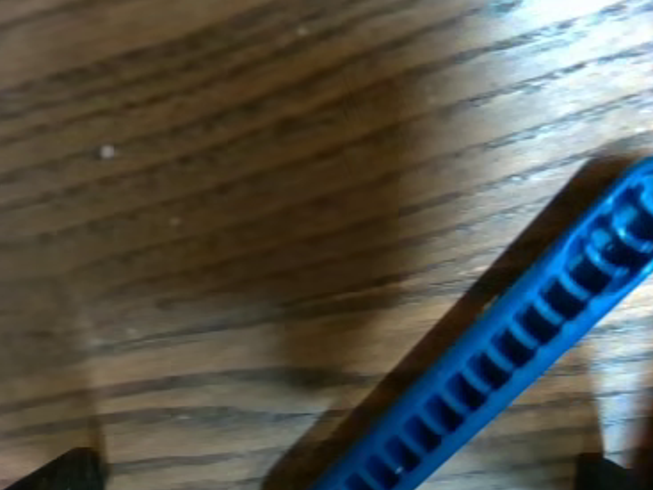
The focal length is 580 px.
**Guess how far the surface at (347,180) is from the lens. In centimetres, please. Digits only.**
7.9

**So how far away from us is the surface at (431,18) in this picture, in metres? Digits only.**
0.072

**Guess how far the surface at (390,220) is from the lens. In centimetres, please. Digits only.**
8.0

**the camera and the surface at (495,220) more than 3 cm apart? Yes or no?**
Yes.

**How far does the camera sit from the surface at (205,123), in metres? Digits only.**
0.078

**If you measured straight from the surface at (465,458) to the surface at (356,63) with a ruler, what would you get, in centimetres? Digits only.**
6.4

